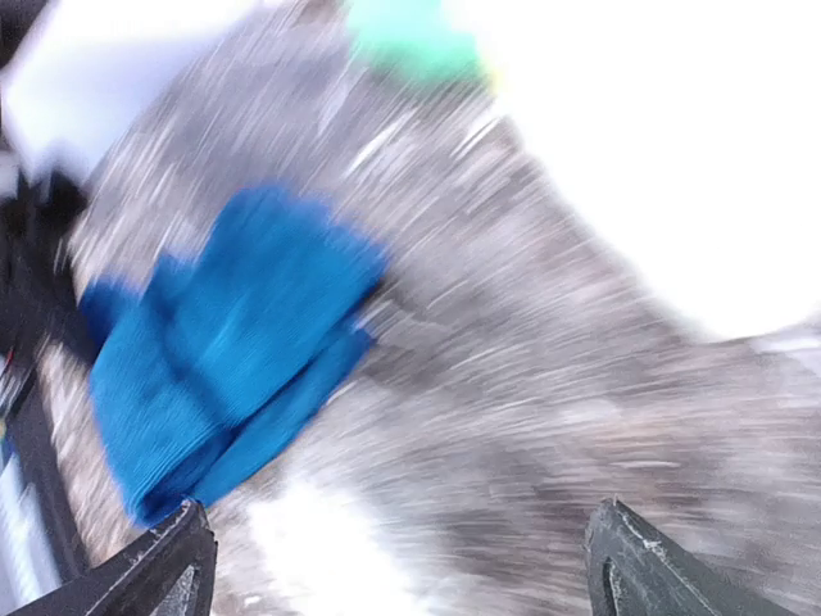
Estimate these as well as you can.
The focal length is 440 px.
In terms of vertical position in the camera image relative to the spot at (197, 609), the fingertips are further up.
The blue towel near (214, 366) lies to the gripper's left.
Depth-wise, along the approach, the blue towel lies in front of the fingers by 0.115 m.
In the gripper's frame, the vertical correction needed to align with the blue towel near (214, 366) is 0.030 m down.
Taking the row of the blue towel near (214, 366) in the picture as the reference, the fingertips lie below it.
